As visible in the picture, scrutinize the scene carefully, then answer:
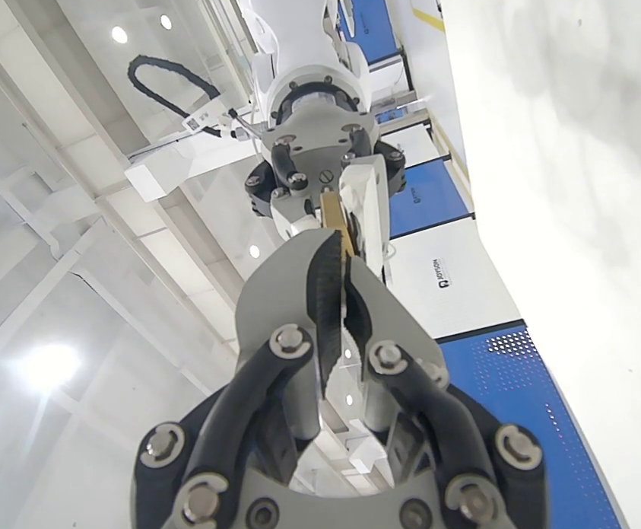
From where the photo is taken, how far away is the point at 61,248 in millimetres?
3114

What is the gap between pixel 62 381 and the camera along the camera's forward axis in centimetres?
277.3

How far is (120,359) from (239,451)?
12.100 feet

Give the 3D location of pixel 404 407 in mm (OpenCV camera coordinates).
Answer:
(18, 31, 77)

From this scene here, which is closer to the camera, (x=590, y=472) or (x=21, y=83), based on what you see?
(x=590, y=472)

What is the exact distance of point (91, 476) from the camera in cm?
277.4

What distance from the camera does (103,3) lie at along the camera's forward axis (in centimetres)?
375.8

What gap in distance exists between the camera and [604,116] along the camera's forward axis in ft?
0.722

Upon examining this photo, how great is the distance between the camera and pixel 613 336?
0.284 metres

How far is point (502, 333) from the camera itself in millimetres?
2564

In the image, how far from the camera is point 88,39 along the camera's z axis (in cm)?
366.2

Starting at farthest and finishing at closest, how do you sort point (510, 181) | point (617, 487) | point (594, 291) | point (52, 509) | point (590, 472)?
point (52, 509) > point (590, 472) > point (510, 181) > point (617, 487) > point (594, 291)

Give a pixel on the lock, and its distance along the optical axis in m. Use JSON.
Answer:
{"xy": [331, 212], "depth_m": 0.153}

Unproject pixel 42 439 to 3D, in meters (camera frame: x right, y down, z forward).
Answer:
(-1.933, 1.216, 2.559)

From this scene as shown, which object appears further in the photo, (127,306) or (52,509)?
(127,306)

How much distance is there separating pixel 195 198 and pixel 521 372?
386.8 centimetres

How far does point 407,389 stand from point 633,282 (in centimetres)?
25.8

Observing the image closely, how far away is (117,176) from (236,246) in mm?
1736
